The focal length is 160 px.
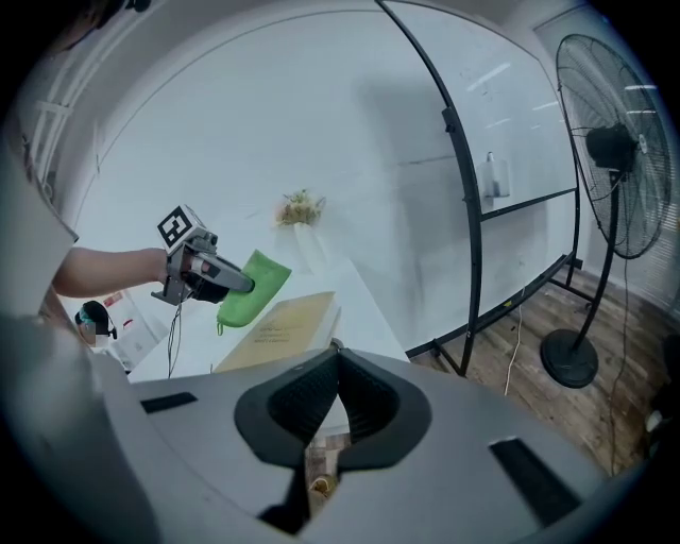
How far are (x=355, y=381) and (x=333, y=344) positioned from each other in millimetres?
176

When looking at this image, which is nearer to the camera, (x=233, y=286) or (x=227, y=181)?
(x=233, y=286)

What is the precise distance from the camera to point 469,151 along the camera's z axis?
0.30 meters

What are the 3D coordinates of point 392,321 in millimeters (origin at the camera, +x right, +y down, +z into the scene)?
(285, 276, 823)

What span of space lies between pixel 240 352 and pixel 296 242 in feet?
1.68

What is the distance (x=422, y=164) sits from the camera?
1.956 feet

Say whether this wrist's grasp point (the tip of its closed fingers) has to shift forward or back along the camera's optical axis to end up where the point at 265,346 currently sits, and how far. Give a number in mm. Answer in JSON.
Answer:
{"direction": "forward", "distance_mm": 109}

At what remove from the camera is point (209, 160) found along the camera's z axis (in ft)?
1.69

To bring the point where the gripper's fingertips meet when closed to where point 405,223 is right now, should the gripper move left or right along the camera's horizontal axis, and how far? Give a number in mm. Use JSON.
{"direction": "right", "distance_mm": 300}

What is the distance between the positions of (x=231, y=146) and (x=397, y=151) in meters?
0.72

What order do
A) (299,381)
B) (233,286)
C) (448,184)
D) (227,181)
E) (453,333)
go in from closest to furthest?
1. (299,381)
2. (233,286)
3. (227,181)
4. (448,184)
5. (453,333)

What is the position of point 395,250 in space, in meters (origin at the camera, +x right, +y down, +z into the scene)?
(0.255, -0.093, 0.707)

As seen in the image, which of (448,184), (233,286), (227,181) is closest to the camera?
(233,286)

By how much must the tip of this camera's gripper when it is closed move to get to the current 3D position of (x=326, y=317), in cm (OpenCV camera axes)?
(-1.5, 2.5, 15.3)

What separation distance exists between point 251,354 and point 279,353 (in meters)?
0.06

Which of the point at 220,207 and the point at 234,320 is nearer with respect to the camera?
the point at 234,320

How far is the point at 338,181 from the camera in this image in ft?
1.97

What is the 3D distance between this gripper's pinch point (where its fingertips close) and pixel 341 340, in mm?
161

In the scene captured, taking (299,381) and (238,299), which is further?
(238,299)

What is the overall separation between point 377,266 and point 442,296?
448 mm

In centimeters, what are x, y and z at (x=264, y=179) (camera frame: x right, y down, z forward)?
(-31.3, -37.8, 57.3)

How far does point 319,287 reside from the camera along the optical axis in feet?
1.64

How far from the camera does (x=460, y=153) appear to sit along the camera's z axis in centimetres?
31.7

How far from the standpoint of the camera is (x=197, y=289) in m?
0.23

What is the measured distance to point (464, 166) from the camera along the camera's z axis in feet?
1.07

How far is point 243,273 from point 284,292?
328mm

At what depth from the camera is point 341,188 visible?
24.07 inches
